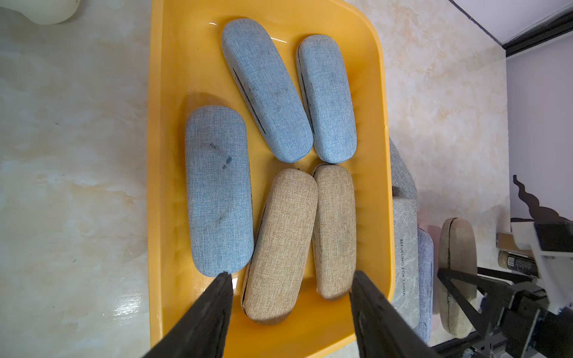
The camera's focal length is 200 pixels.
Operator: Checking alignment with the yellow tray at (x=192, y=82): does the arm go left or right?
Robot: left
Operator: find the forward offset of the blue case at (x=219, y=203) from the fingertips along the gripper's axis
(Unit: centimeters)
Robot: 9.4 centimeters
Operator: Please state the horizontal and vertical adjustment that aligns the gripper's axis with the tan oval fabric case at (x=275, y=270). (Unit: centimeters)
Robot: 1.2 centimeters to the left / 9.0 centimeters down
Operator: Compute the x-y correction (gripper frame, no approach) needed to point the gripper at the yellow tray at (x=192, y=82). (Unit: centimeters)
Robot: 10.4 centimeters to the left / 7.2 centimeters up
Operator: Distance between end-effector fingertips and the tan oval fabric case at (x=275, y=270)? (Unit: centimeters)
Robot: 12.1 centimeters
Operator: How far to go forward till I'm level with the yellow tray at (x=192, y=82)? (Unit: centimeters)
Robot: 17.4 centimeters
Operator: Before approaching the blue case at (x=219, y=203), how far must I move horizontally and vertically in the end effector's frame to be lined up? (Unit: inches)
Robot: 2.5 inches to the left / 0.8 inches down
